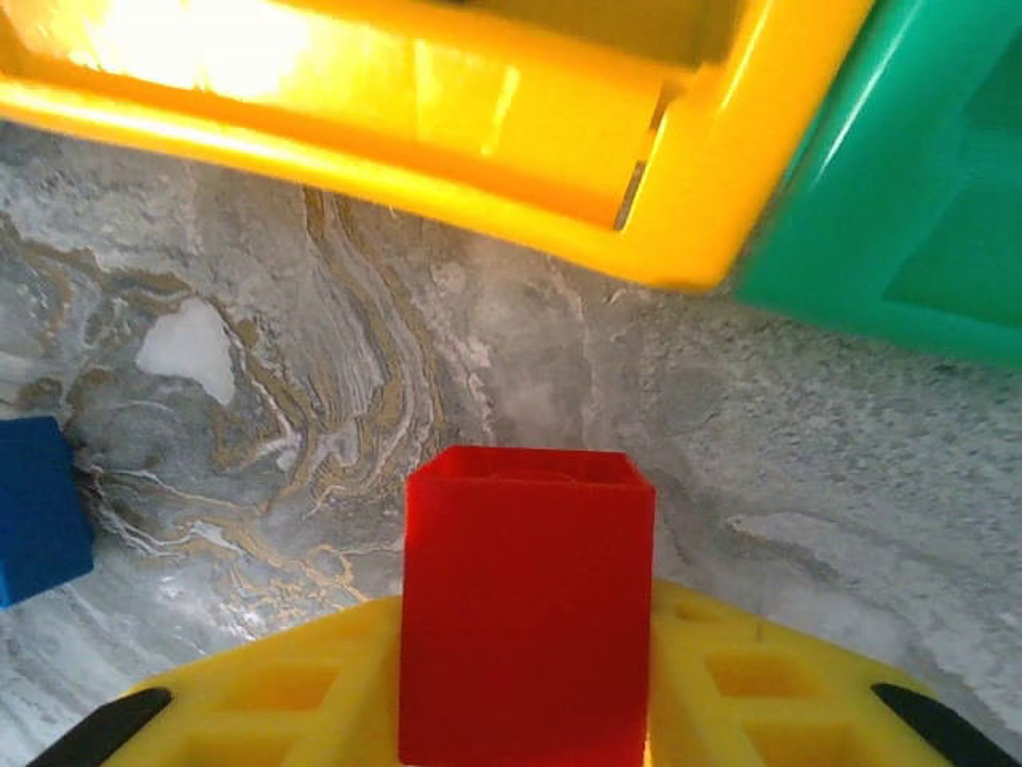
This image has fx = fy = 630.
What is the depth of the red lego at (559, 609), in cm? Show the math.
Actual size ≈ 3.1 cm
Endpoints: (402, 604), (649, 613)
Apparent size = √((649 − 402)² + (613 − 604)²) = 247 px
Distance from the camera = focal length × actual size ÷ apparent size = 630 × 3.1 ÷ 247 = 7.9 cm
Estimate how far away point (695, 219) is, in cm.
7.5
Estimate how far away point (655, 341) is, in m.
0.115
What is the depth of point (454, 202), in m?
0.084
